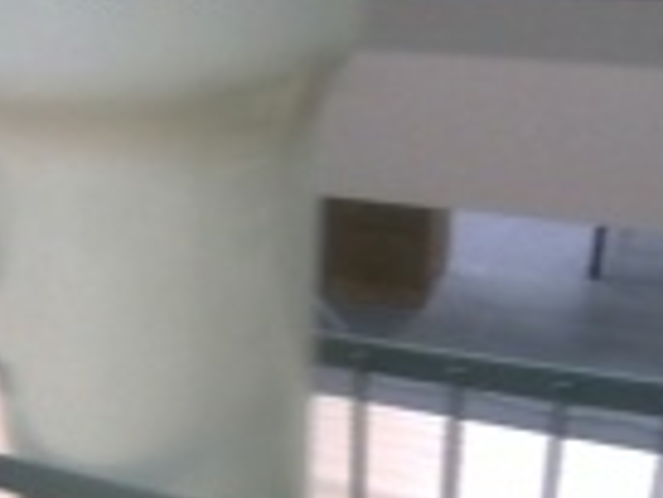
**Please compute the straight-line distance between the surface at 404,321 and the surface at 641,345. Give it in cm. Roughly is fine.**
43

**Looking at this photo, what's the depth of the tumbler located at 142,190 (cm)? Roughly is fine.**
21

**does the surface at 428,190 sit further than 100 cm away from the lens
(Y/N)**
Y

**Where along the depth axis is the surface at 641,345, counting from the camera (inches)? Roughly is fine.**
76

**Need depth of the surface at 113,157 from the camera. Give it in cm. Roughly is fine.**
20

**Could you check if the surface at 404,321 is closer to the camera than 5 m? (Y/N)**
Y

